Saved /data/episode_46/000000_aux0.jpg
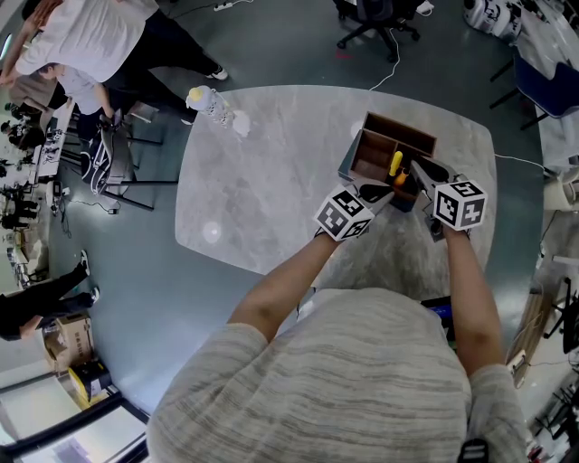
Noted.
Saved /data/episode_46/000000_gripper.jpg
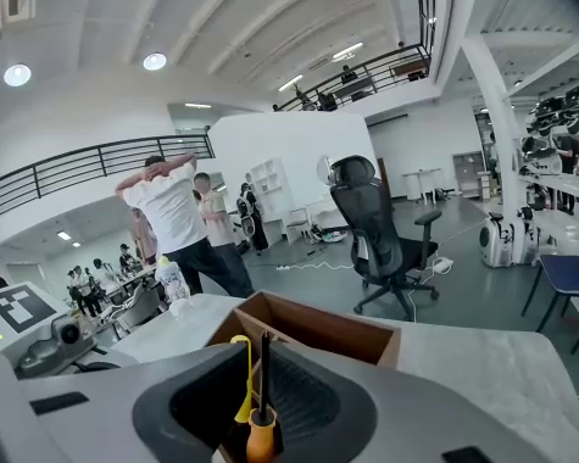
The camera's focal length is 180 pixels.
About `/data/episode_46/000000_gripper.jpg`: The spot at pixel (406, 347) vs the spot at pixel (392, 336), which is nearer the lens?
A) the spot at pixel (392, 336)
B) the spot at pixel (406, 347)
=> A
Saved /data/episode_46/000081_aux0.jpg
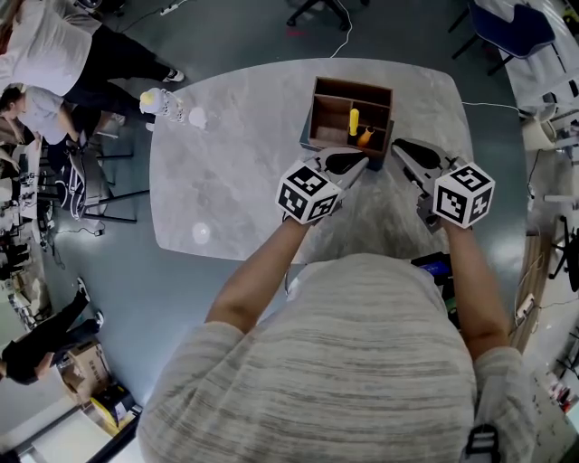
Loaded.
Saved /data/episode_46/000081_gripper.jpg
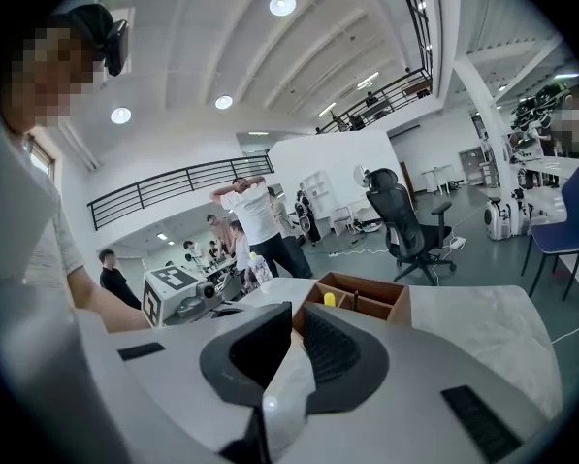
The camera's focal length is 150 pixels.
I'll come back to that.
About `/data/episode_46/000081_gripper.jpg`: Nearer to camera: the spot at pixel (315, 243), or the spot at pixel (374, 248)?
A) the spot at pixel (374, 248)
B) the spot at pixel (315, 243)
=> A
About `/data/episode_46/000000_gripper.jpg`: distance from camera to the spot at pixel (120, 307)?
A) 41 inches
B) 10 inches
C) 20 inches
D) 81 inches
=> A
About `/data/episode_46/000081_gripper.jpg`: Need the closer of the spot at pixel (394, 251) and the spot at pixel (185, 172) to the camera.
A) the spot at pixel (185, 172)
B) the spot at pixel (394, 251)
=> B
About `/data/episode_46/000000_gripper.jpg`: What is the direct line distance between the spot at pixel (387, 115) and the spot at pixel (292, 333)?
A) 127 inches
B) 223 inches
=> B
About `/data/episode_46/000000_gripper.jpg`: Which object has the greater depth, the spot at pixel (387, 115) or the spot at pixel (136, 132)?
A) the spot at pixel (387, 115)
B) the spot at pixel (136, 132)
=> A
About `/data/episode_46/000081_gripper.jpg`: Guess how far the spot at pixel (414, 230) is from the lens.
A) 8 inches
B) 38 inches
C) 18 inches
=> B
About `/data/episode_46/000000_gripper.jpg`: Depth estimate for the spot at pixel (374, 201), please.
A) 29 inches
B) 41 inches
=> B
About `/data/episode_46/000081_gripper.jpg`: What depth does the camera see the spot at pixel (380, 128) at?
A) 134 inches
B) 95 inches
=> A
